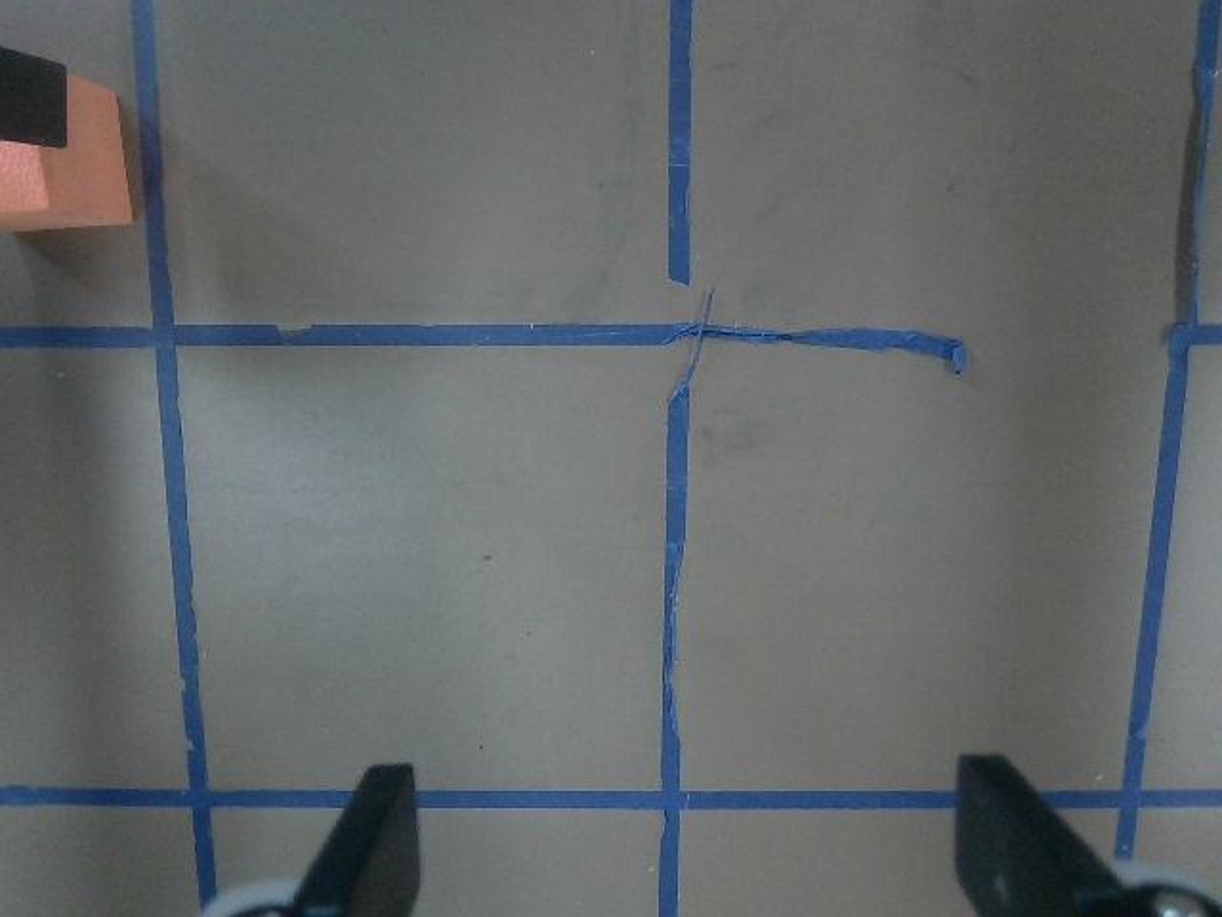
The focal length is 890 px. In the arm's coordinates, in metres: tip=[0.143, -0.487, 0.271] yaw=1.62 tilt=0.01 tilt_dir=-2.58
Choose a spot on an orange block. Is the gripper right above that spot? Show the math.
Orange block: pixel (73, 186)
Spot straight below the gripper: (644, 519)
Gap right in the image ≈ -0.237 m
Gap up in the image ≈ 0.155 m
Image right, in the arm's axes = (cos(yaw), sin(yaw)) = (cos(1.62), sin(1.62)) = (-0.049, 0.999)
Image up, in the arm's axes = (-sin(yaw), cos(yaw)) = (-0.999, -0.049)
Move = gap right × image right + gap up × image up = -0.237 × (-0.049, 0.999) + 0.155 × (-0.999, -0.049) = (-0.143, -0.244) m
Goal = tip + move = (0.143, -0.487) + (-0.143, -0.244) = (0.000, -0.731) m
Distance to move = √((-0.143)² + (-0.244)²) = 0.283 m
Lined up (within 0.02 m)? 0.283 ≥ 0.02, so no
